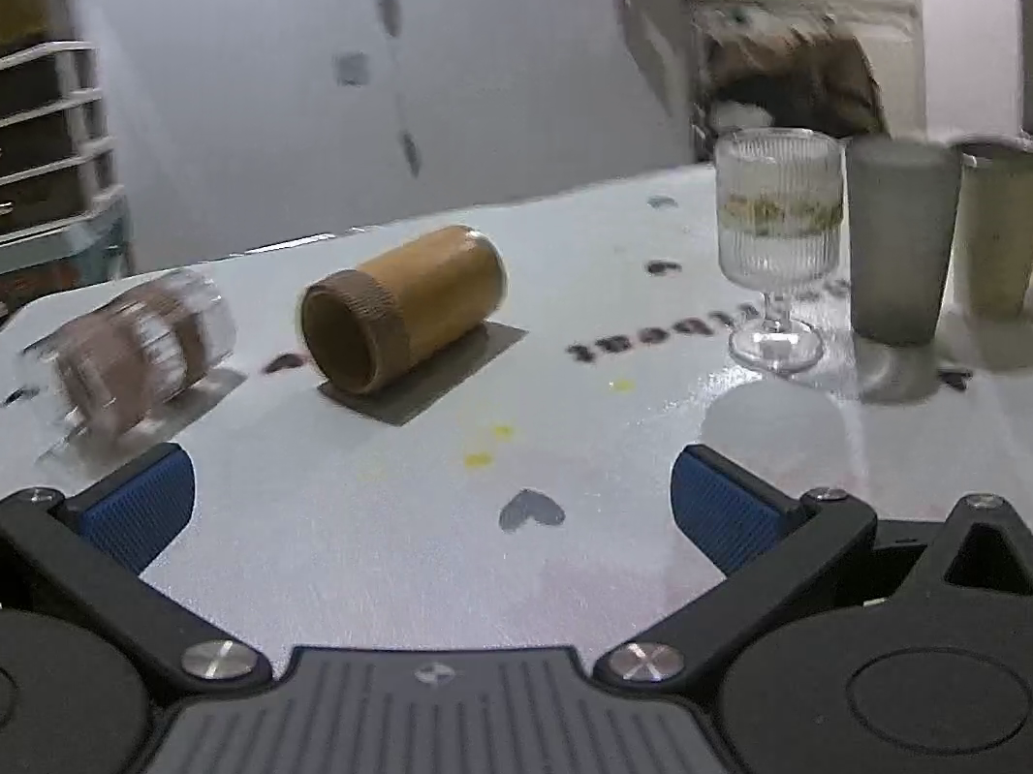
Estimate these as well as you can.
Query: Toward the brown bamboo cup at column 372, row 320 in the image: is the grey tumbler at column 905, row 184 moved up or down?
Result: down
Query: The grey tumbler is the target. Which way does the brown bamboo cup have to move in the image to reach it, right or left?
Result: right
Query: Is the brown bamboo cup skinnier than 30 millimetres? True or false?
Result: false
